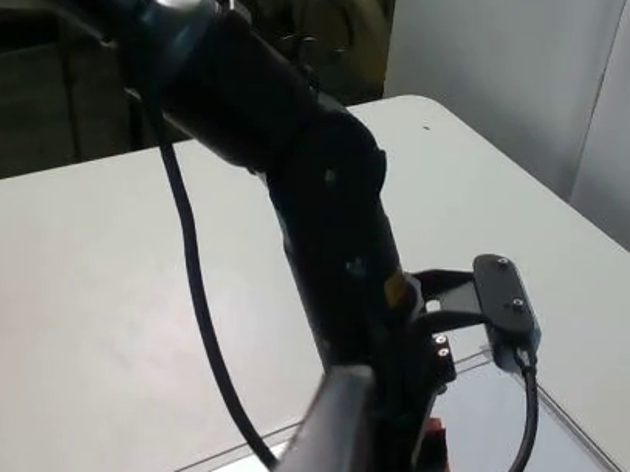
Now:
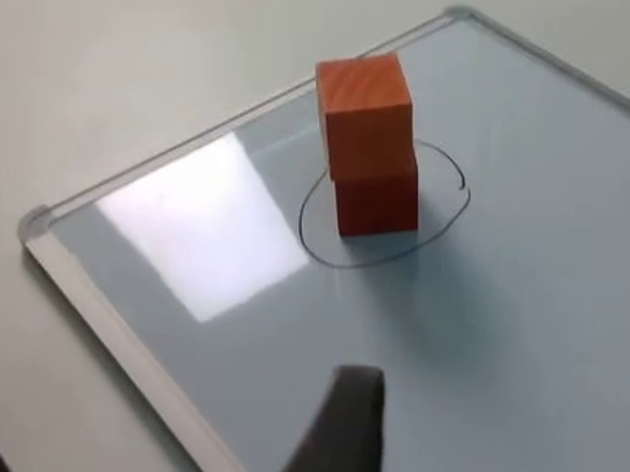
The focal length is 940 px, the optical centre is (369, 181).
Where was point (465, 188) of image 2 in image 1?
out of view
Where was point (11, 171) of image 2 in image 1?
[47, 456]
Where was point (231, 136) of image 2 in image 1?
[258, 458]
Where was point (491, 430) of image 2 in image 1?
out of view
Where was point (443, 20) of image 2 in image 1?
[479, 360]
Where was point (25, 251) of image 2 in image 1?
out of view
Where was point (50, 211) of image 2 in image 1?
out of view
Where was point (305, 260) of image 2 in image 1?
out of view
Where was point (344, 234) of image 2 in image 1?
out of view
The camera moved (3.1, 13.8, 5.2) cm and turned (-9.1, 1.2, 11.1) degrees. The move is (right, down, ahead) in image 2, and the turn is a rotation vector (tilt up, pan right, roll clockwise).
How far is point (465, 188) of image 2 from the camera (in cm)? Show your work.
Match in image 1: out of view, so can't triangulate
Depth ≈ 62.3 cm
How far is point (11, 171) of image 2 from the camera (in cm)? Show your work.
Match in image 1: (47, 456)
Lens distortion: small
Without the rotation = (47, 456) rotated by (9.1, -1.2, -11.1) degrees = (81, 358)
Shift in y = 358 − 171 = 187 px
Pixels from centre = 358 − 181 = 177 px
Depth = (focal length × move down − pixels from centre × move ahead) / shift = (940 × 13.8 − 177 × 5.2) / 187 = (12972 − 920.4) / 187 = 12051.6 / 187 = 64.4 cm
